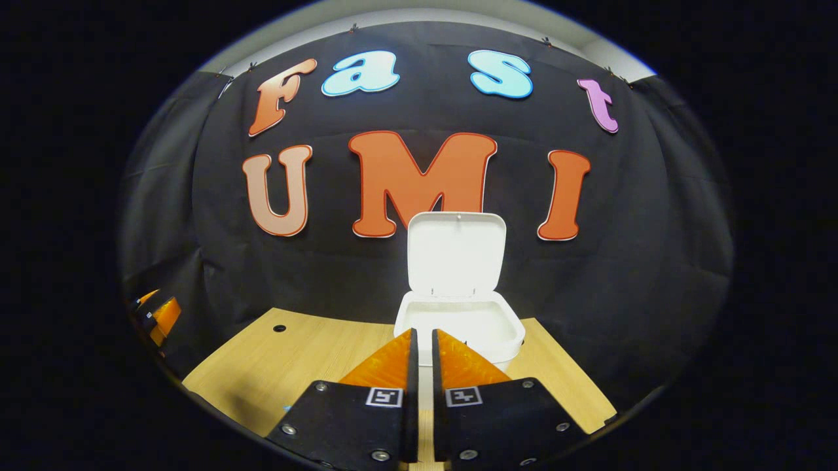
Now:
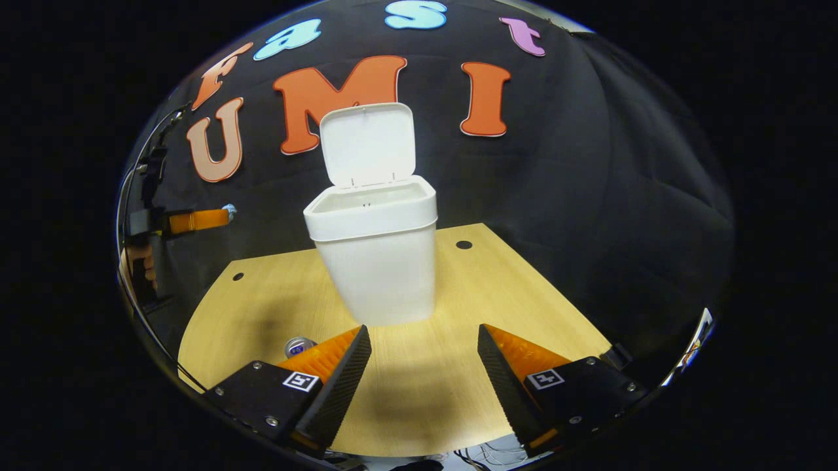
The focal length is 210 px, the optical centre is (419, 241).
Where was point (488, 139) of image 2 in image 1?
[560, 242]
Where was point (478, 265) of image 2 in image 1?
[526, 361]
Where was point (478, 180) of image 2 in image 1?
[542, 281]
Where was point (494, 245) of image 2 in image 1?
[544, 342]
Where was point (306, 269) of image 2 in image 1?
[356, 344]
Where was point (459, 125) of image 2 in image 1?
[536, 230]
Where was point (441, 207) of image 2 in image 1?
hidden
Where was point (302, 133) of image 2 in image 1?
[378, 216]
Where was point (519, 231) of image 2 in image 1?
[568, 326]
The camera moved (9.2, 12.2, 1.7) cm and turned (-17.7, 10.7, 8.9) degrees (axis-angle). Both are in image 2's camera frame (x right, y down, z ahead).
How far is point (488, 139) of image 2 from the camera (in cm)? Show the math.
Match in image 1: (560, 242)
Lens distortion: too large to triangulate
Depth ≈ 53.7 cm
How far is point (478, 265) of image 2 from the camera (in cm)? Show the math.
Match in image 1: (526, 361)
Lens distortion: too large to triangulate
Depth ≈ 55.6 cm
